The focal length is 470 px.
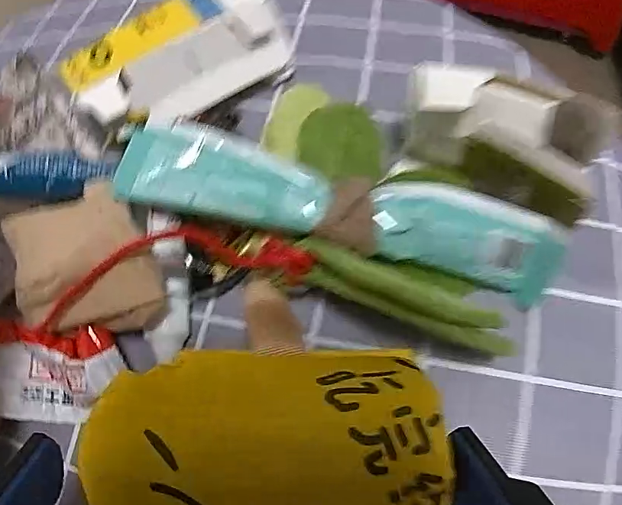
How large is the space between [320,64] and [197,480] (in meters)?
0.19

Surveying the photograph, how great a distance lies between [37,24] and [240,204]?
0.27 metres

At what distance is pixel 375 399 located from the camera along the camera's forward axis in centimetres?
10.2

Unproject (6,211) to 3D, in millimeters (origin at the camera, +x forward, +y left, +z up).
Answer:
(165, 124, 20)

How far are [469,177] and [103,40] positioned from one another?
0.16 m

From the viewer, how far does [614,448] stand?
0.13 meters

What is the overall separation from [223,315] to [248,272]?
0.071 feet

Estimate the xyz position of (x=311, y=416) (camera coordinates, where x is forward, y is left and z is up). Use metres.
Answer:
(0.099, -0.001, -0.036)

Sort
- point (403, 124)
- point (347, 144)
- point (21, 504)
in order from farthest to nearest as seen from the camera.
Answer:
point (403, 124) > point (347, 144) > point (21, 504)

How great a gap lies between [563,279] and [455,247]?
0.171ft

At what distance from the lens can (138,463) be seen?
9.3 centimetres

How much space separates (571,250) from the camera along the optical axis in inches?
6.40

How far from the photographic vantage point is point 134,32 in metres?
0.17

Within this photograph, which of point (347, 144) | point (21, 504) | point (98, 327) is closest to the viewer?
point (21, 504)

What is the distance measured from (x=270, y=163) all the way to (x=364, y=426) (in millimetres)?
86

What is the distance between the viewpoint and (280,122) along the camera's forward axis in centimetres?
16.3

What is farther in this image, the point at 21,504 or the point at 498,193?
the point at 498,193

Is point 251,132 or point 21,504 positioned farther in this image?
point 251,132

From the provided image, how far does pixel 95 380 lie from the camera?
141 millimetres

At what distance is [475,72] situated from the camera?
14.3 cm

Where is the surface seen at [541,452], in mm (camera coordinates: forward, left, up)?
(133, -78, -63)

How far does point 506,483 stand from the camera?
0.08 m

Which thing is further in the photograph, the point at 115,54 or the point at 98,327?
the point at 115,54
